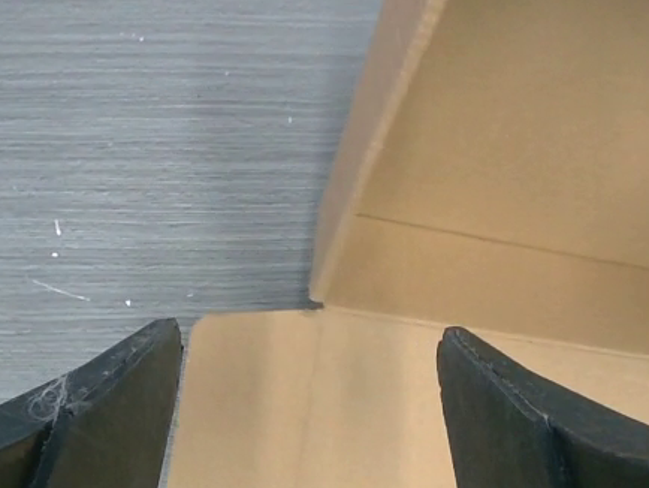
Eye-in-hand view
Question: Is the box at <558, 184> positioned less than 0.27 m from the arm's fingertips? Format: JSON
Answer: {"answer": true}

